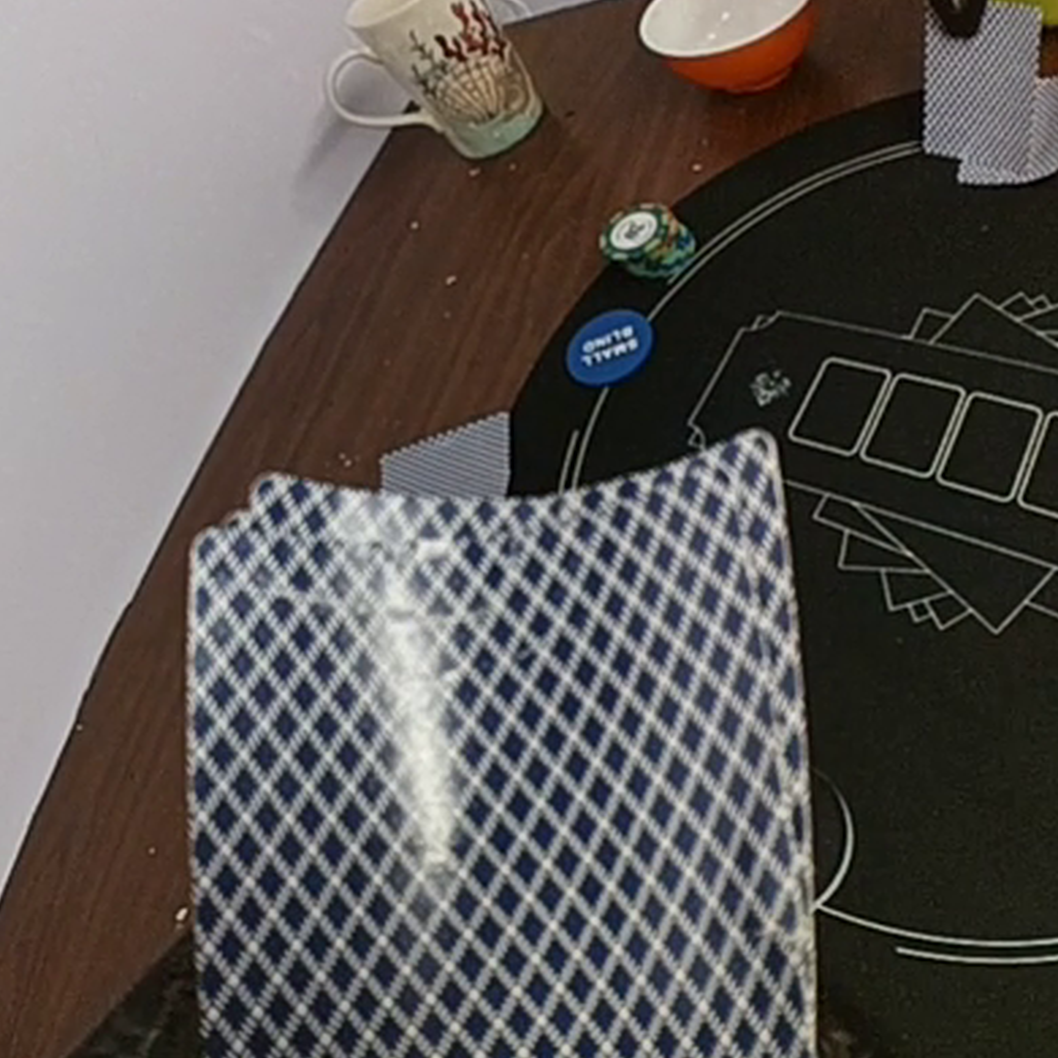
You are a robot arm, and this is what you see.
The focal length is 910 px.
**Is the breadth of the blue button smaller than 10 centimetres?**
yes

**how far is it the blue button at (609, 351) to the patterned mug at (421, 23)**
27.0 centimetres

**How far away from the viewer does the patterned mug sit?**
54.5 centimetres

